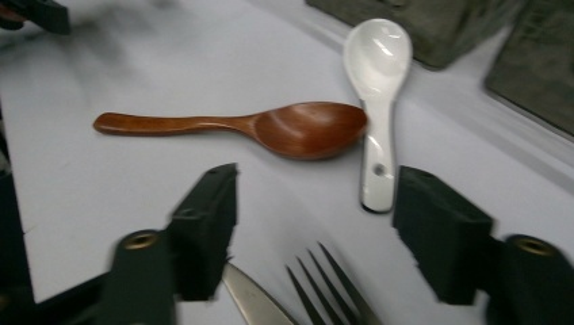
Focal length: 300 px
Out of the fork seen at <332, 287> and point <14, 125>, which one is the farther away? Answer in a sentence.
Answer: Point <14, 125> is the farther one.
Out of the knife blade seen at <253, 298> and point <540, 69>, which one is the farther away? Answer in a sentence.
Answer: Point <540, 69> is the farther one.
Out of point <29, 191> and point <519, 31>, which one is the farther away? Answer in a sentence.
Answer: Point <29, 191> is the farther one.
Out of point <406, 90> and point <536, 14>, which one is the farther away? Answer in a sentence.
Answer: Point <406, 90> is the farther one.
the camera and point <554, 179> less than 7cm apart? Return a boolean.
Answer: false
